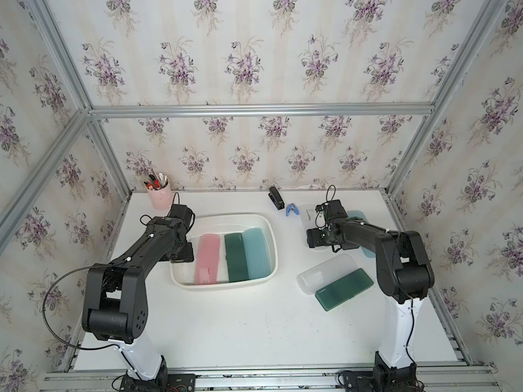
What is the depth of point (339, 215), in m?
0.862
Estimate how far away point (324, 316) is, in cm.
88.9
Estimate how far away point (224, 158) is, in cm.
114.8
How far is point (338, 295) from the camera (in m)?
0.910
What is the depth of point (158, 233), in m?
0.619
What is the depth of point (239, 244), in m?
1.022
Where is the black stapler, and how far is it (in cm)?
(274, 193), 117.0 cm
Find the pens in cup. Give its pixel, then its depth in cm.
(153, 183), 108.3 cm
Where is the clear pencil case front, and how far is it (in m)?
(310, 280), 0.942 m
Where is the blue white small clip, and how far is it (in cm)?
(292, 206), 115.6 cm
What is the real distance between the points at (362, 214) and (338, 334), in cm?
50.5
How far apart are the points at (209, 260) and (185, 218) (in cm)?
26.8
